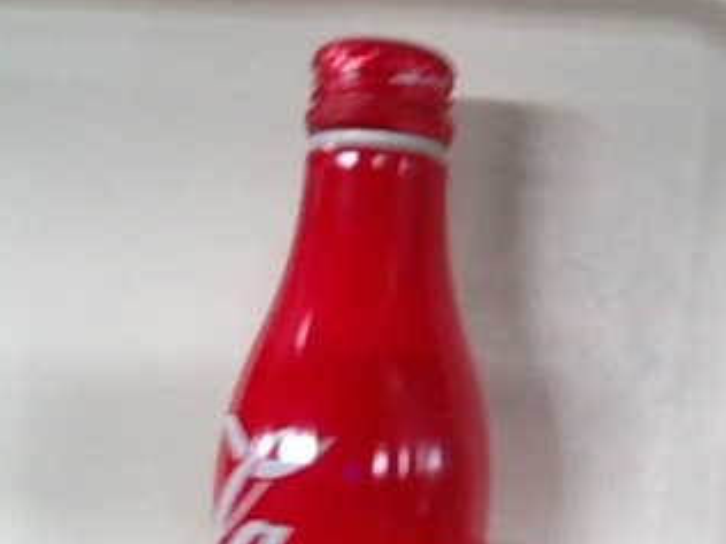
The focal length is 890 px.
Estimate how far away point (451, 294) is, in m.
0.175
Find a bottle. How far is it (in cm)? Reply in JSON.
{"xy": [350, 515], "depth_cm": 14.8}
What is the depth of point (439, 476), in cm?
15.6
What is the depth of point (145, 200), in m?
0.213
